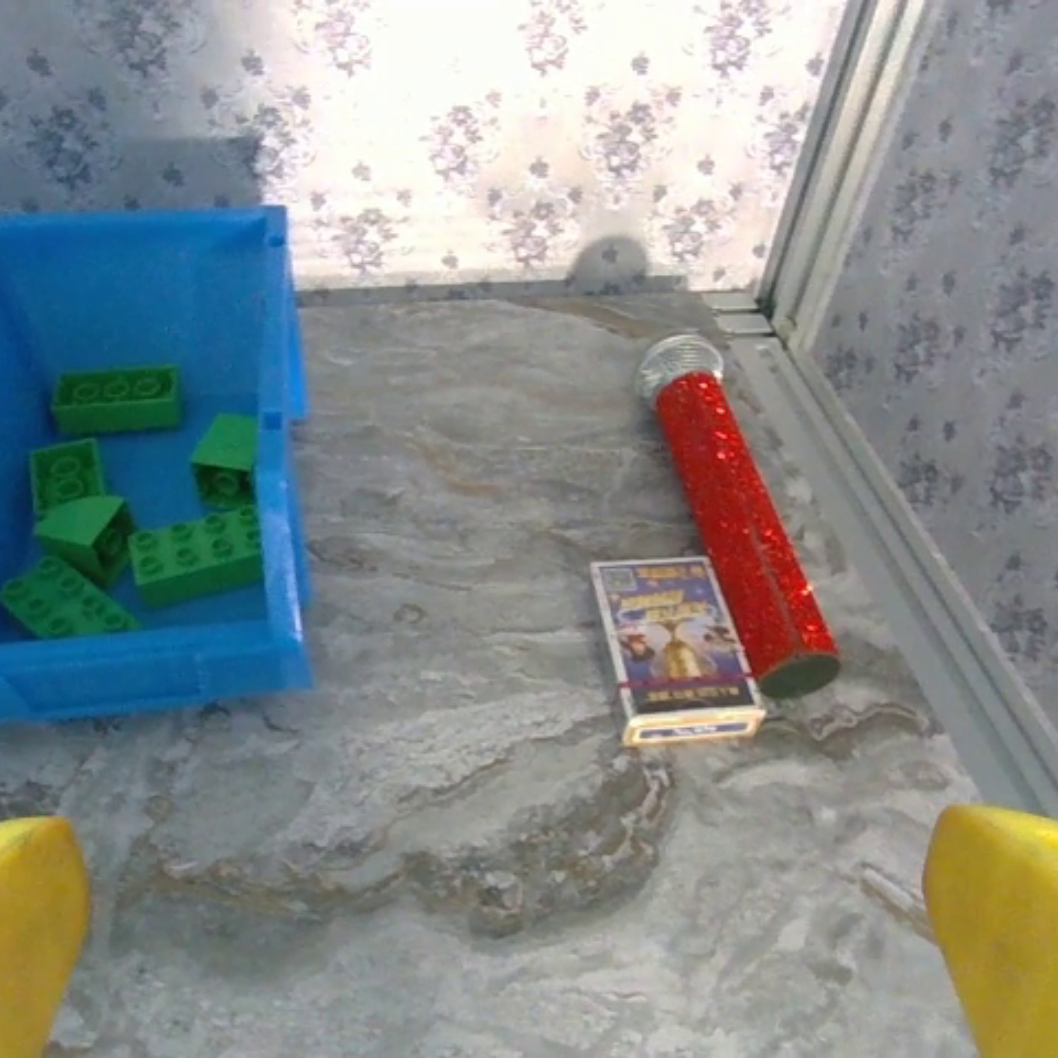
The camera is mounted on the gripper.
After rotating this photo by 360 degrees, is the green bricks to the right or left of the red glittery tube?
Left
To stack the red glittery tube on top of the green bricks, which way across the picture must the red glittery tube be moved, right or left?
Left
